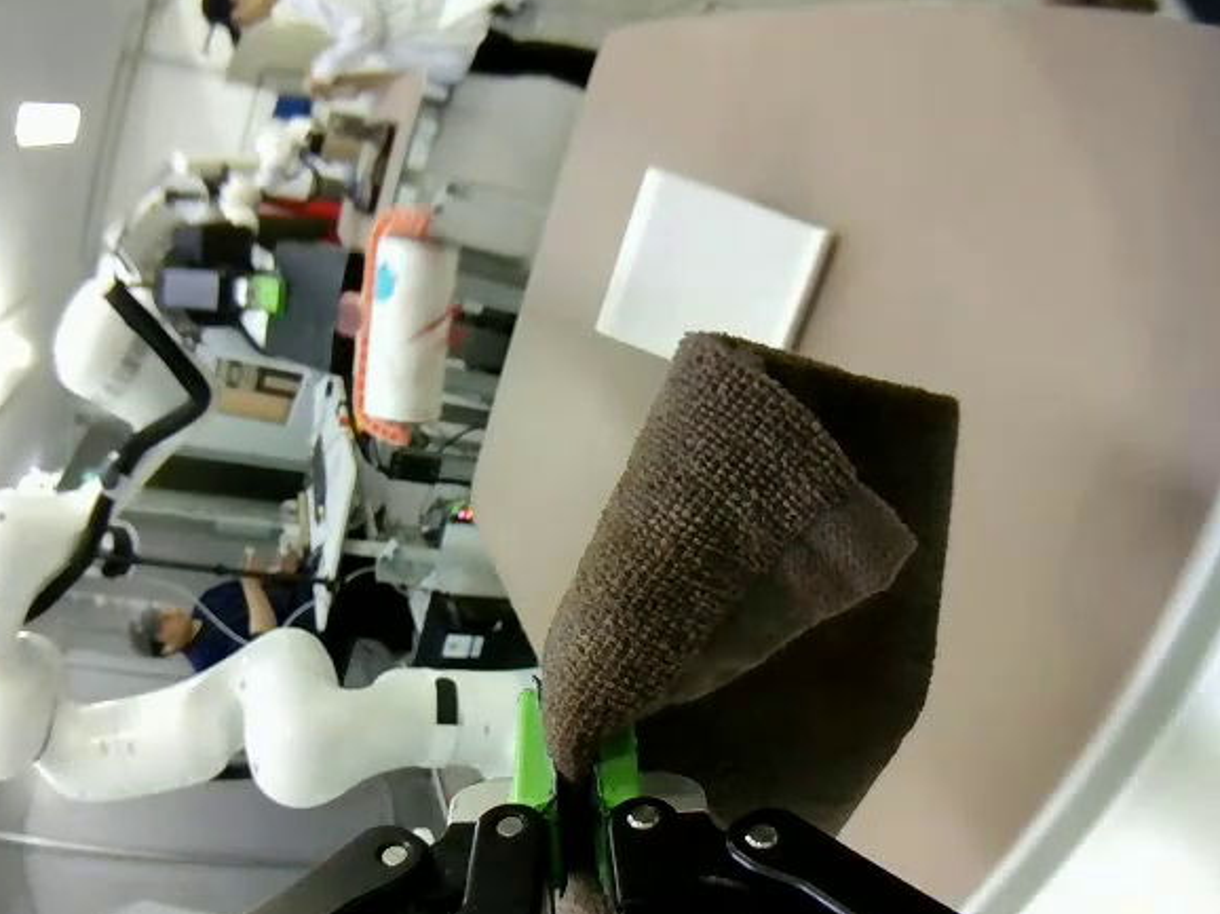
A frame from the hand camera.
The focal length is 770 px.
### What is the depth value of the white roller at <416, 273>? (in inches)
16.0 in from the camera.

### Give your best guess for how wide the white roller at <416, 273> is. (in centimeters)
About 4.3 cm across.

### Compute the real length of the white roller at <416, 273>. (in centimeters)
I'd put the white roller at <416, 273> at 10.3 cm.

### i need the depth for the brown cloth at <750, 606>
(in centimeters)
Its depth is about 11.8 cm.

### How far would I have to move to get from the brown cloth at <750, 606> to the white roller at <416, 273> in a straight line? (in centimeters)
Looks like 33.8 cm.

